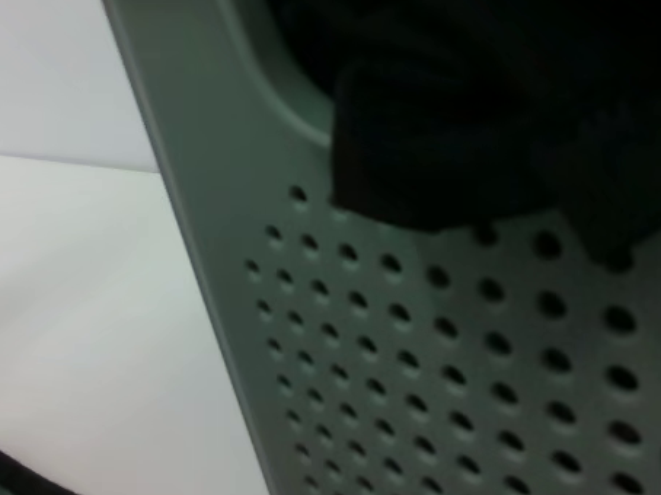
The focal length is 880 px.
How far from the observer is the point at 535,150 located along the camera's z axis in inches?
4.28

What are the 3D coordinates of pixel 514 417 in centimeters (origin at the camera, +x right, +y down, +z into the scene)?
(3.2, 2.9, 15.5)

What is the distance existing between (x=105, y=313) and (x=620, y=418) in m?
0.335

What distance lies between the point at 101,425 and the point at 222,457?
0.061 metres

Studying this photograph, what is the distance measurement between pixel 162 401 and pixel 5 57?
15.71 inches

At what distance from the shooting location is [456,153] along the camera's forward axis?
11.5cm

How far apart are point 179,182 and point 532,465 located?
94 mm

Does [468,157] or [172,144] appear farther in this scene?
[172,144]

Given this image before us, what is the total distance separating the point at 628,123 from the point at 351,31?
0.146ft

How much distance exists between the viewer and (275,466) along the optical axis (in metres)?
0.232

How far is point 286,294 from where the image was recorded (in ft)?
0.609

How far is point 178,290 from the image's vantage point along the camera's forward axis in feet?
1.459

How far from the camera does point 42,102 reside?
652 mm

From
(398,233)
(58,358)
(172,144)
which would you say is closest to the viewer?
(398,233)

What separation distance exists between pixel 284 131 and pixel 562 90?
0.200ft

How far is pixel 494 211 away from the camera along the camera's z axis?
0.382ft

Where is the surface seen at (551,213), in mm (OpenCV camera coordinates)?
(31, -5, 127)

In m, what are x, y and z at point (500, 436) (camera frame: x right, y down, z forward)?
(0.030, 0.034, 0.161)

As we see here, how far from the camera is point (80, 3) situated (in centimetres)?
57.2

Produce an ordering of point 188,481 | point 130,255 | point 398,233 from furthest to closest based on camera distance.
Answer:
point 130,255
point 188,481
point 398,233

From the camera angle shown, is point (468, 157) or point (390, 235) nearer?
point (468, 157)

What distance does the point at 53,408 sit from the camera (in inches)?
14.32

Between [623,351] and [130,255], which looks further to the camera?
[130,255]
